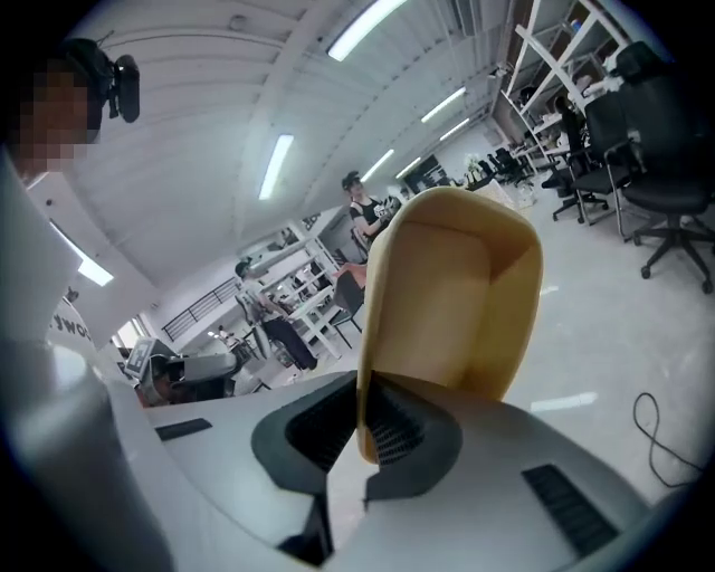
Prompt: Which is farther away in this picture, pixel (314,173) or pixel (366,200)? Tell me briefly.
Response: Looks like pixel (314,173).

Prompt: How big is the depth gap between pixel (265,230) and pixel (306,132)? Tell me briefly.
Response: Something like 1.69 m.

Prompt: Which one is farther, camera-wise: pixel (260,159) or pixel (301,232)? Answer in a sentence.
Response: Pixel (301,232) is more distant.

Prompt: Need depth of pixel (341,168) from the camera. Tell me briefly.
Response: Around 3.46 m.

